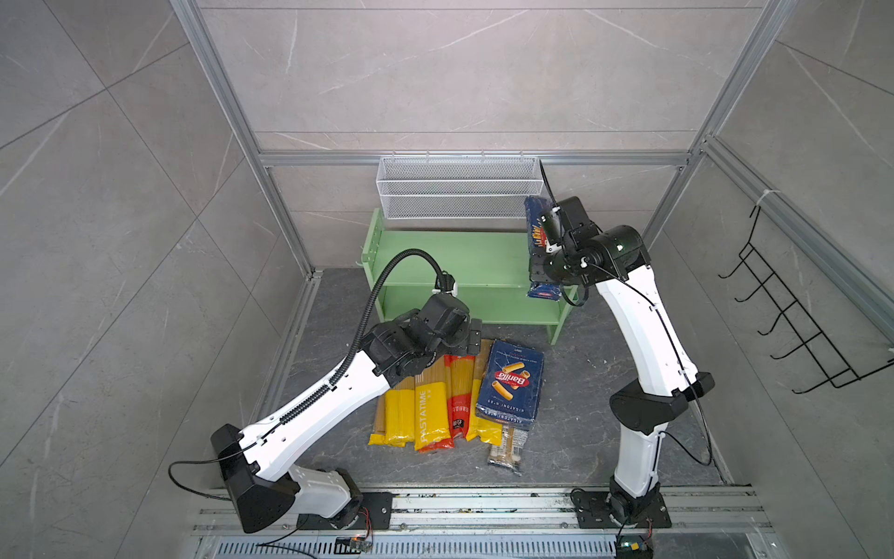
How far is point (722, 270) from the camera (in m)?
0.87
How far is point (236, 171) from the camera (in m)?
0.87
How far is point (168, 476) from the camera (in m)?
0.42
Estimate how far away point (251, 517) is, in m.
0.41
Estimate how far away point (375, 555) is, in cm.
70.3
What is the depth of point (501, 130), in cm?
89.0
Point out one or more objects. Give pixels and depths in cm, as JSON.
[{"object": "black wire hook rack", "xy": [839, 373], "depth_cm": 59.3}]
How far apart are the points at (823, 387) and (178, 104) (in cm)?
135.7
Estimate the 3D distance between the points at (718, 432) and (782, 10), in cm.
95.6
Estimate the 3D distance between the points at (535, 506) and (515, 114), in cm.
93.5
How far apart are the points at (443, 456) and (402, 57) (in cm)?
93.1
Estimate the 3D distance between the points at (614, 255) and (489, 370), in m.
0.50
